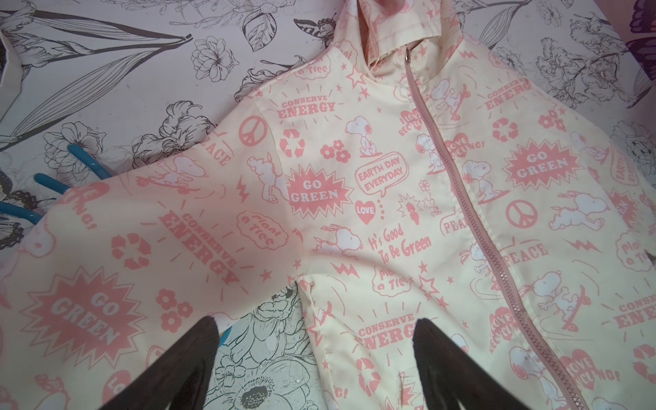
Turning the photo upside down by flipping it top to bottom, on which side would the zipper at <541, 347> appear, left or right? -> right
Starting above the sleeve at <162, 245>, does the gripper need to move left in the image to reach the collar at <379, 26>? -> no
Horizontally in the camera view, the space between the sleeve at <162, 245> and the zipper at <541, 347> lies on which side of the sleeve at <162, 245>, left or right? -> right
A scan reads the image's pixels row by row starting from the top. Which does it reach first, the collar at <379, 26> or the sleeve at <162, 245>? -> the collar
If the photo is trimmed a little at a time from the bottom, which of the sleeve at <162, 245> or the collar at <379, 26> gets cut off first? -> the sleeve
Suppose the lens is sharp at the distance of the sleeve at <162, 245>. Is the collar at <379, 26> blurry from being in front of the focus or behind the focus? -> behind the focus
